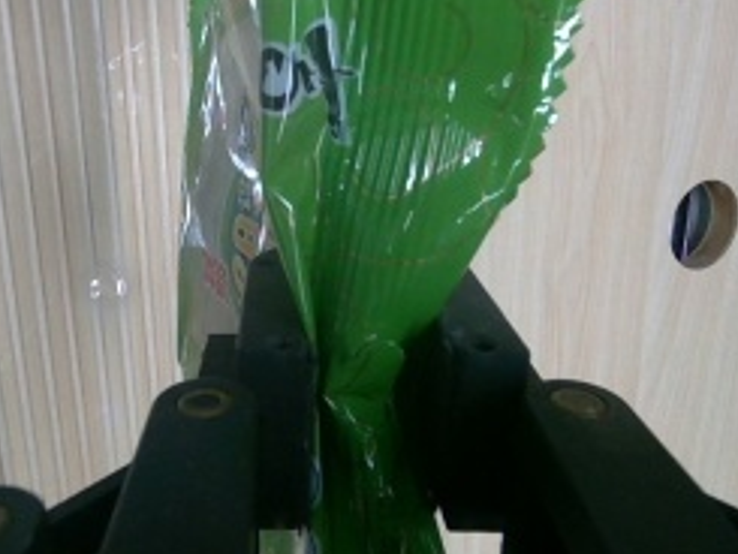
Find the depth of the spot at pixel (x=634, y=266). Somewhere near 36.4 centimeters.
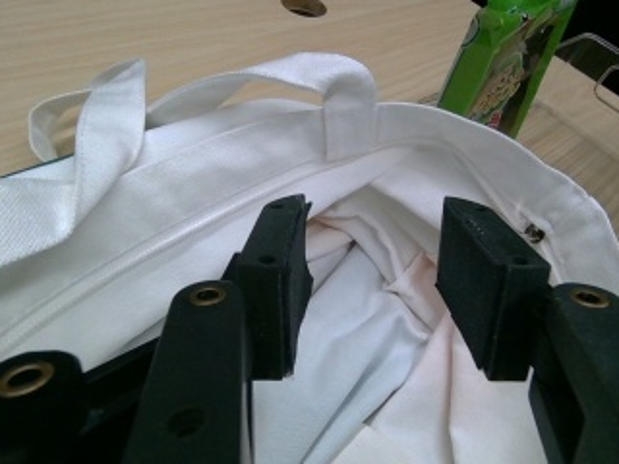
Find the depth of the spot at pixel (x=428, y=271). Somewhere near 24.0 centimeters.
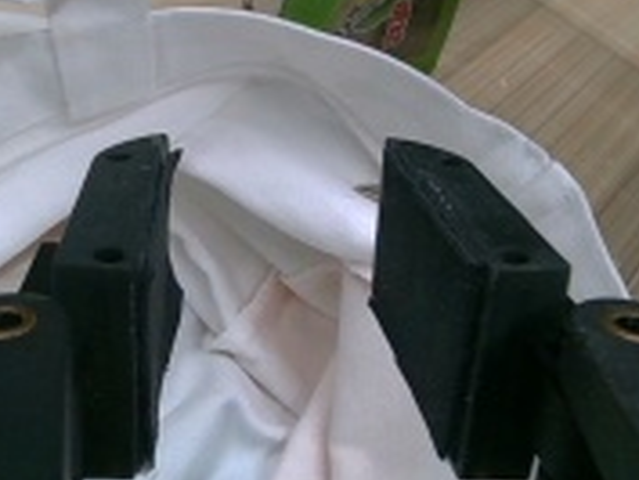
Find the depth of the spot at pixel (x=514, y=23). Somewhere near 42.5 centimeters.
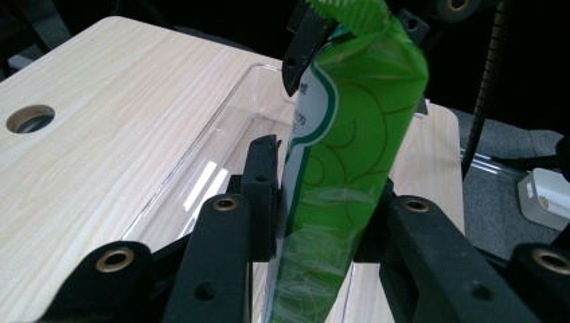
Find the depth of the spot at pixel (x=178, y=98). Somewhere near 39.5 centimeters.
